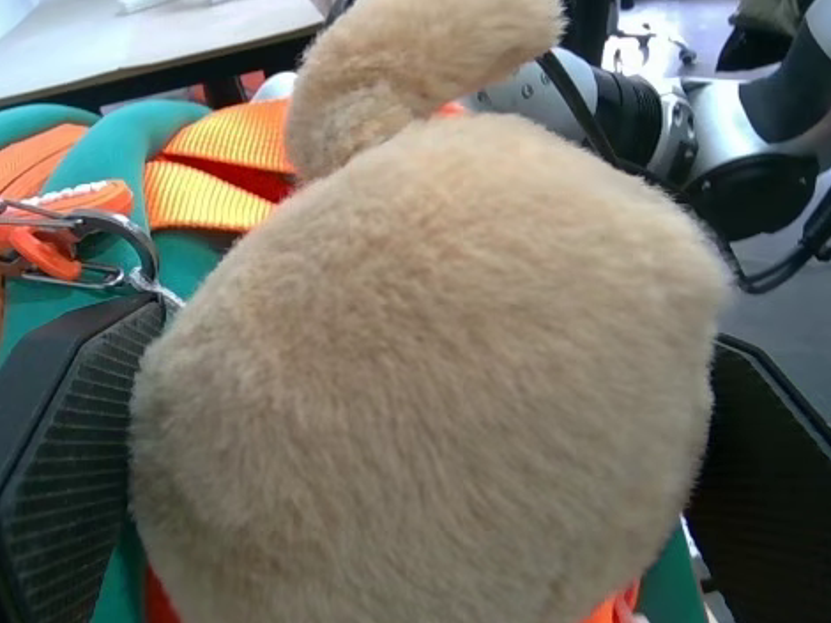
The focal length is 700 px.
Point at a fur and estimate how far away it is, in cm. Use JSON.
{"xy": [423, 409], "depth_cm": 6.8}
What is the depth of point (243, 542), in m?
0.073
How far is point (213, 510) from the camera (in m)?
0.075
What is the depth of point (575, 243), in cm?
7.0
